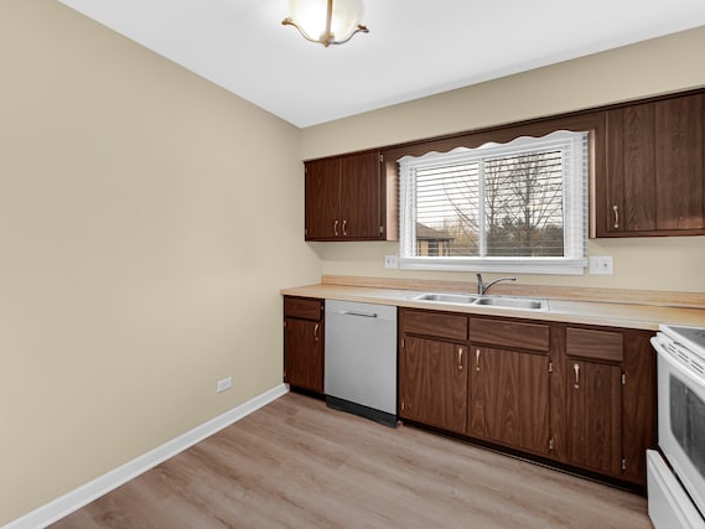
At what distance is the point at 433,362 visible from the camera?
2.31 meters

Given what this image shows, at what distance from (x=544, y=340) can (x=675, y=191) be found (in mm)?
1127

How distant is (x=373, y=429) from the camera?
7.99ft

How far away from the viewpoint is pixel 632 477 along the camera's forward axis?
1767mm

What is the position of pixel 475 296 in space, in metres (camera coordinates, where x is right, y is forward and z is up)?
(0.93, 2.58, -0.24)

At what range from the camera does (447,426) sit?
2.26 metres

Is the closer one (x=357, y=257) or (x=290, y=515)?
(x=290, y=515)

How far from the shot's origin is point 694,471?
1.29 metres

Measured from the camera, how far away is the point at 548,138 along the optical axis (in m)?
2.45

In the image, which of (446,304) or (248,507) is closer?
(248,507)

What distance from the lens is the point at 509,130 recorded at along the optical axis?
7.92 ft

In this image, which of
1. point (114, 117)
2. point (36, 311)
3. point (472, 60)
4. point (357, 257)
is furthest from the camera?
point (357, 257)

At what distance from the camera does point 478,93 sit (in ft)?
7.97

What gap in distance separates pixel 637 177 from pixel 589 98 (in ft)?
1.85

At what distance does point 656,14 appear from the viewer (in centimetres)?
177

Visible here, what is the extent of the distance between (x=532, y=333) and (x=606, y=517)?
0.89 metres

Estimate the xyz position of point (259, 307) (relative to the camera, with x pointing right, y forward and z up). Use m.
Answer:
(-0.78, 2.77, -0.36)

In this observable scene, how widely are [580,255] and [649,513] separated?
58.0 inches

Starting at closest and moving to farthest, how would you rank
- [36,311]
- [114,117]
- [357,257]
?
[36,311] < [114,117] < [357,257]

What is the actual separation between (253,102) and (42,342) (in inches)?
83.9

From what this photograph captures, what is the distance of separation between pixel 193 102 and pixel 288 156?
98 centimetres

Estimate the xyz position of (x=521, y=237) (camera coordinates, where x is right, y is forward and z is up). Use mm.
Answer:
(1299, 2625, 212)
